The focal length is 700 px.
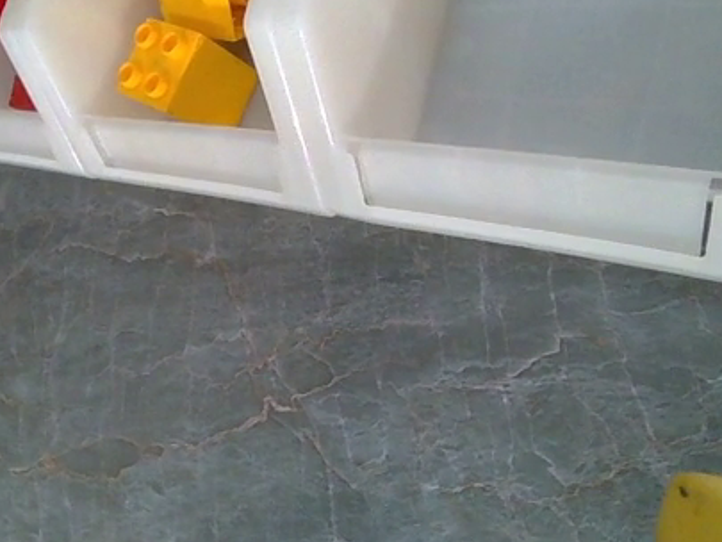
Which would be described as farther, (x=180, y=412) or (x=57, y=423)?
(x=57, y=423)

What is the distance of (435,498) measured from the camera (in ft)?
0.723

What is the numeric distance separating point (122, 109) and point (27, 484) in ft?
0.577

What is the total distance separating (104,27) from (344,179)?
0.422 feet

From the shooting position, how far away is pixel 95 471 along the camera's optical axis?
29.1 centimetres

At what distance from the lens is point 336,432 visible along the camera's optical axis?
0.240 m

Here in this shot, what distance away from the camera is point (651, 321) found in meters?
0.200

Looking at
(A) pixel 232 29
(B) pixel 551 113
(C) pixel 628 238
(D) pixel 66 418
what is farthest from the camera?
(D) pixel 66 418

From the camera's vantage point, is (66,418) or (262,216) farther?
(66,418)

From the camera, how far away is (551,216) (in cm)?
18.1

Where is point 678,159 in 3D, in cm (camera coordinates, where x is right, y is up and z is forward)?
(8.9, 3.2, 20.1)

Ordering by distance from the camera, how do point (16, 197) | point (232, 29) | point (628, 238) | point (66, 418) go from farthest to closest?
point (16, 197)
point (66, 418)
point (232, 29)
point (628, 238)

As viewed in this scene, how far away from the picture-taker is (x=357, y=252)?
0.248 m

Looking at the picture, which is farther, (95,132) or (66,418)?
(66,418)

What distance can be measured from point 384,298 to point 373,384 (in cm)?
2.9

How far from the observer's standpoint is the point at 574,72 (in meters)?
0.220

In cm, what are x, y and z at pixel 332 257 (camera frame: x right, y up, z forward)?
(-1.1, 0.5, 25.3)

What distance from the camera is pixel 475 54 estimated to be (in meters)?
0.236

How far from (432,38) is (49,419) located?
0.769ft

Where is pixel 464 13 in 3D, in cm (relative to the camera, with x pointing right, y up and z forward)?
(3.5, 8.9, 24.0)

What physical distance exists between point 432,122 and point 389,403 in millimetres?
96

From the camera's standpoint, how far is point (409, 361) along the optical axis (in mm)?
232

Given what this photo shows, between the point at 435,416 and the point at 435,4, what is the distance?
0.136 metres
